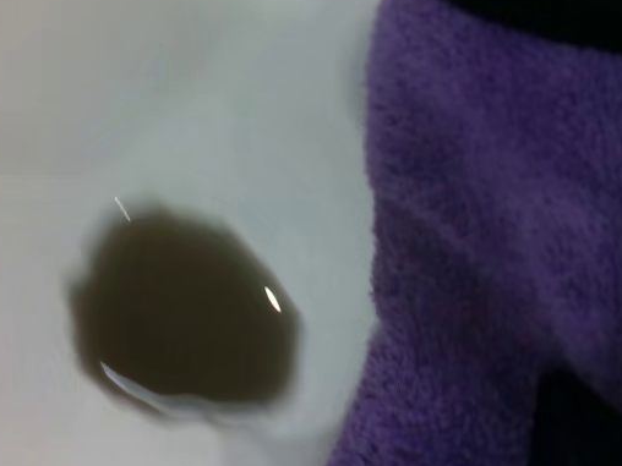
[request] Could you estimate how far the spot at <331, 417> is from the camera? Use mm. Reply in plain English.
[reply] The spot at <331, 417> lies at roughly 133mm from the camera.
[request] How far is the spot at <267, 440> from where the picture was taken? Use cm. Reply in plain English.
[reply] Relative to the camera, the spot at <267, 440> sits at a depth of 13.5cm.
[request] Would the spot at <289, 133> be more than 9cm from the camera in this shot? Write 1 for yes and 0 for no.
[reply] 1
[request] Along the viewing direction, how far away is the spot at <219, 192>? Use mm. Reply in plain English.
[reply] In this image, the depth of the spot at <219, 192> is roughly 131mm.
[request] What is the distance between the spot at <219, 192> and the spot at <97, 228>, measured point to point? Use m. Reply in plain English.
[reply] The vector from the spot at <219, 192> to the spot at <97, 228> has a length of 0.024m.
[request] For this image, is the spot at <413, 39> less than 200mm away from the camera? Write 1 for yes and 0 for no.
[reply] 1
